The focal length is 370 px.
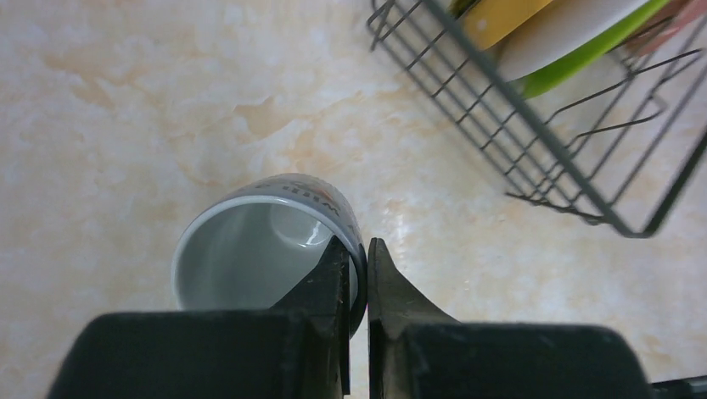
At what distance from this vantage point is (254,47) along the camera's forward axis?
0.913 feet

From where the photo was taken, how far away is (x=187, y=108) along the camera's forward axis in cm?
26.5

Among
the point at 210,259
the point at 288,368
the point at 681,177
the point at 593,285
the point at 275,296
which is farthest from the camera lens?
the point at 593,285

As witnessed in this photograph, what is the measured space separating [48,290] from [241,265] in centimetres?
17.7

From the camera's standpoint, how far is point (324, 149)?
0.290 meters

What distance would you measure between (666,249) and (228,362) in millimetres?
495

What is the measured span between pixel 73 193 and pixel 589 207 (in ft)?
1.427

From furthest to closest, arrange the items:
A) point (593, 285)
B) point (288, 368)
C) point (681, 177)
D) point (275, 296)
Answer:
1. point (593, 285)
2. point (681, 177)
3. point (275, 296)
4. point (288, 368)

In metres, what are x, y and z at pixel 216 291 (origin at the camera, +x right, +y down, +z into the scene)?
(-0.053, 0.036, 0.142)

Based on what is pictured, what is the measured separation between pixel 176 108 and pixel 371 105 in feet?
0.483

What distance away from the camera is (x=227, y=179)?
0.270 m

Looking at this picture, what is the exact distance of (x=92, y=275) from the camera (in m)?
0.246

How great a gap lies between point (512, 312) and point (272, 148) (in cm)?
25.5

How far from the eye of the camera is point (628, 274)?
368mm

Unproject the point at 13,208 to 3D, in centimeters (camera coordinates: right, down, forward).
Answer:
(-21.8, 0.6, 23.6)

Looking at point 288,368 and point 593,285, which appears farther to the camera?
point 593,285

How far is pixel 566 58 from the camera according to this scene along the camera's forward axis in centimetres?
24.3

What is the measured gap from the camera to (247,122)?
0.903ft

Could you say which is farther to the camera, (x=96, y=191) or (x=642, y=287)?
(x=642, y=287)

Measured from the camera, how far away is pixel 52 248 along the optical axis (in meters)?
0.241

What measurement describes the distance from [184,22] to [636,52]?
1.215 ft

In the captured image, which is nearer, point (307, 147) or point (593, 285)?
point (307, 147)

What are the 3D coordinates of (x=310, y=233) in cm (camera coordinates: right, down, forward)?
(-2.1, 1.6, 17.7)
